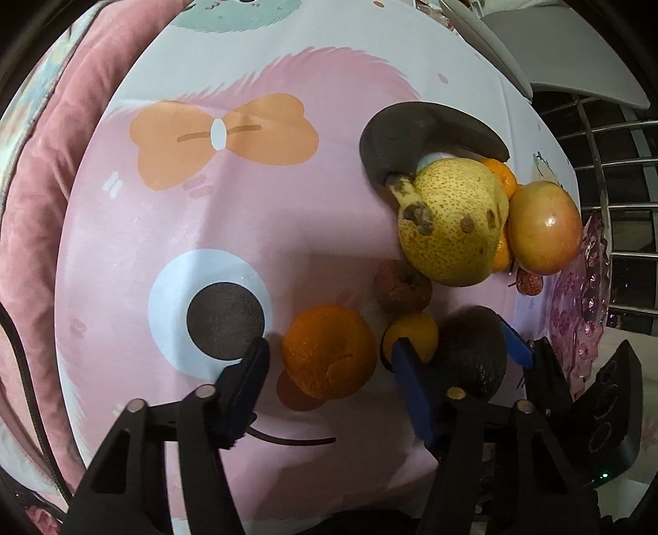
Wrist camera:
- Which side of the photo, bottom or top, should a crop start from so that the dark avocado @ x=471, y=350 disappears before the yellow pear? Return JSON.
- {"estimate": "bottom"}
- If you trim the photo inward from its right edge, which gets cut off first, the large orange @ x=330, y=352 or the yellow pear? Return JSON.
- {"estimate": "the yellow pear"}
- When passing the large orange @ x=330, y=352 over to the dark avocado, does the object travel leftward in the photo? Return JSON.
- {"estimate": "no"}
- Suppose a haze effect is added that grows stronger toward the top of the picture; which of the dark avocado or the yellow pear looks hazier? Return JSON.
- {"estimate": "the yellow pear"}
